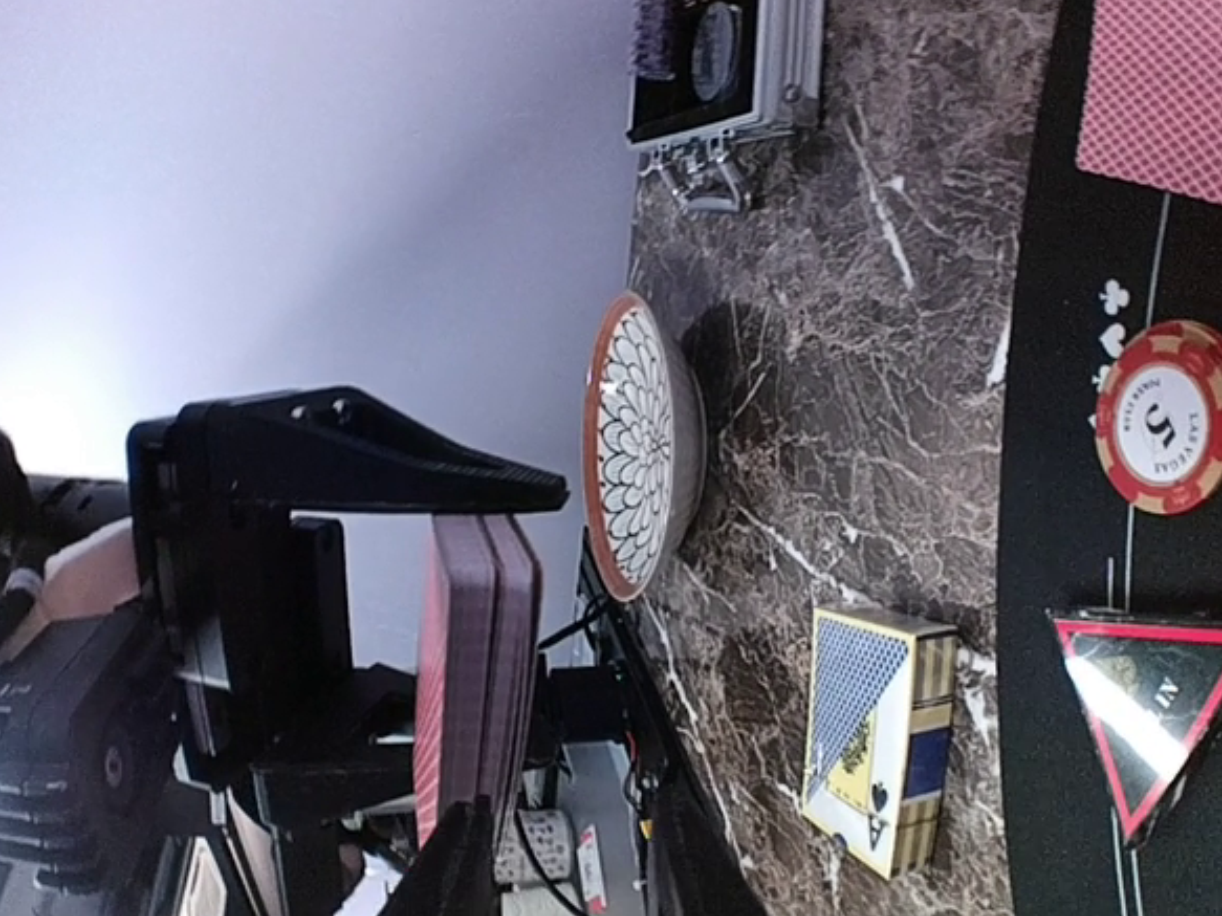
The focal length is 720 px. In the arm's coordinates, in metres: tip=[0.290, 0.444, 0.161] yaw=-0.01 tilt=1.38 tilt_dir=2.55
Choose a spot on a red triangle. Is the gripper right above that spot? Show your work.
Red triangle: at (1137, 726)
Where the gripper would land: (572, 830)
Error right in the image ≈ -0.002 m
Error up in the image ≈ -0.006 m (measured in the arm's xy plane; from this camera angle, the point appears above the landing spot)
Image right, in the arm's axes = (cos(yaw), sin(yaw)) = (cos(-0.01), sin(-0.01)) = (1.000, -0.010)
Image up, in the arm's axes = (-sin(yaw), cos(yaw)) = (0.010, 1.000)
Move = error right * image right + error up * image up = -0.002 * (1.000, -0.010) + (-0.006) * (0.010, 1.000) = (-0.002, -0.006) m
New position = tip + move = (0.290, 0.444) + (-0.002, -0.006) = (0.288, 0.438) m
Distance to move = sqrt((-0.002)^2 + (-0.006)^2) = 0.006 m
Lined up (within 0.02 m)? 0.006 < 0.02, so yes
